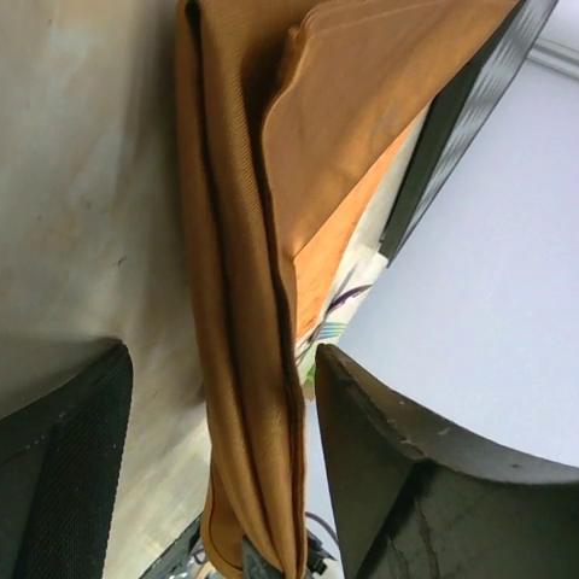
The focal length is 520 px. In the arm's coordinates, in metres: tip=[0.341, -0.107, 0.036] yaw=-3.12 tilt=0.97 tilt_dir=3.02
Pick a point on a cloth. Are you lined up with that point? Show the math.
Cloth: pixel (253, 89)
Spot straight below the gripper: (222, 357)
Offset right in the picture ≈ 0.028 m
Offset up in the picture ≈ 0.066 m
Picture right, in the arm's axes = (cos(yaw), sin(yaw)) = (cos(-3.12), sin(-3.12)) = (-1.000, -0.022)
Picture up, in the arm's axes = (-sin(yaw), cos(yaw)) = (0.022, -1.000)
Move = offset right · picture right + offset up · picture up = 0.028 · (-1.000, -0.022) + 0.066 · (0.022, -1.000) = (-0.027, -0.067) m
New position = tip + move = (0.341, -0.107) + (-0.027, -0.067) = (0.314, -0.174) m
Distance to move = √((-0.027)² + (-0.067)²) = 0.072 m
Lined up (within 0.02 m)? 0.072 ≥ 0.02, so no
